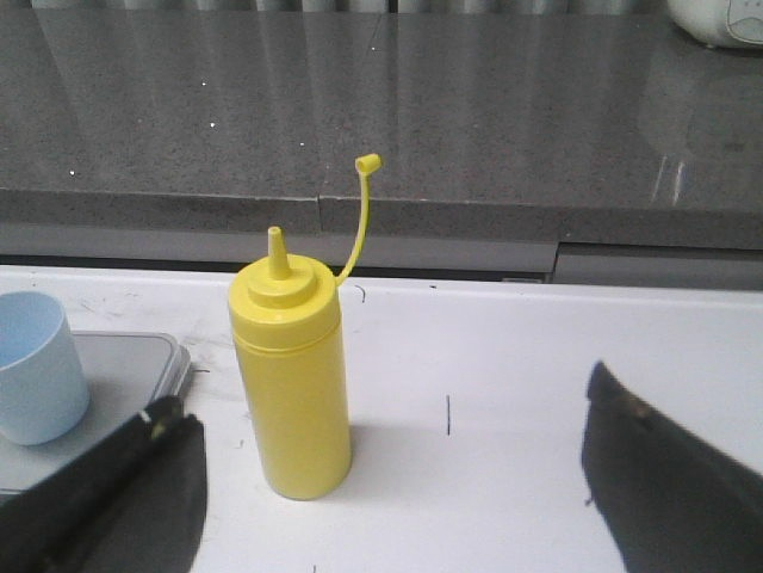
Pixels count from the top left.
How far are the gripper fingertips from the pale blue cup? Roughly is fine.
~12 in
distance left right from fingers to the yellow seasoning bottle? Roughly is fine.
2 in left
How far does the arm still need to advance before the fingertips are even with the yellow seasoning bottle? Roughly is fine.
~7 in
